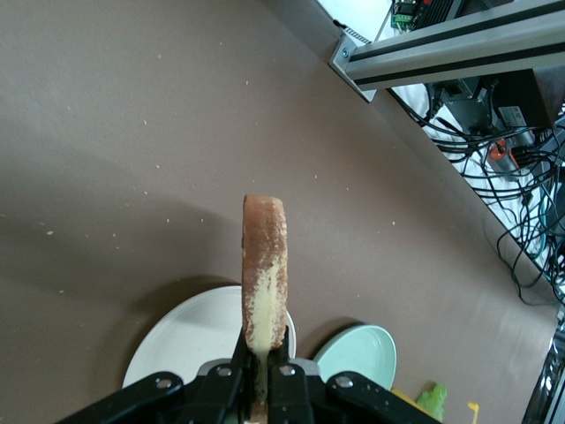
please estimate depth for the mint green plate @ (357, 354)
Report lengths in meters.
0.539
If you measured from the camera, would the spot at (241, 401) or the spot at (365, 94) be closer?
spot at (241, 401)
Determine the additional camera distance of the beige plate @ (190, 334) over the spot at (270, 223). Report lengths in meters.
0.227
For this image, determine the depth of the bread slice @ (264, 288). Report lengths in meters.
0.128
